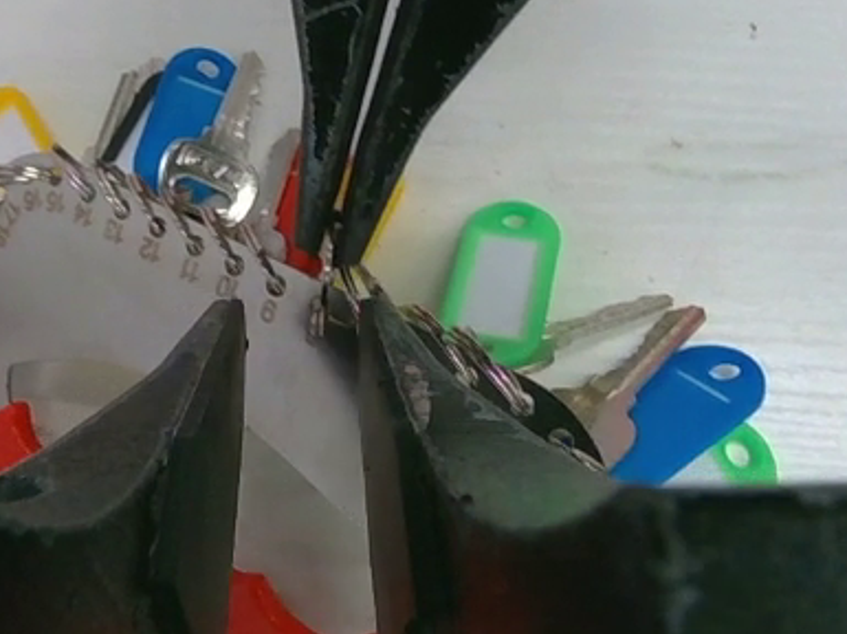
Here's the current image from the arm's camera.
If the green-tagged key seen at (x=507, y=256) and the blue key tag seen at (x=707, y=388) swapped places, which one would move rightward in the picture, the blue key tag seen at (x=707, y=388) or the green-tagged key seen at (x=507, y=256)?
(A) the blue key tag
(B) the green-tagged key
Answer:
(B) the green-tagged key
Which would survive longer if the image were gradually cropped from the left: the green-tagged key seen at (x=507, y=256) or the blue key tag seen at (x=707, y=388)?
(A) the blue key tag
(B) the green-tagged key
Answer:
(A) the blue key tag
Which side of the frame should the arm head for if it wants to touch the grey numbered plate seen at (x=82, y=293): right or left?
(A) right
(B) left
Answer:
(B) left
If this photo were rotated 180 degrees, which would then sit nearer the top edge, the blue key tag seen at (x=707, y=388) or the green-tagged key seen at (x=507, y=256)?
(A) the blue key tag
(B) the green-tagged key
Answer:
(A) the blue key tag
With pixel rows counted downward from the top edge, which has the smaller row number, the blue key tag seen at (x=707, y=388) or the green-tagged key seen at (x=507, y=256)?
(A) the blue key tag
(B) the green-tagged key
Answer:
(B) the green-tagged key
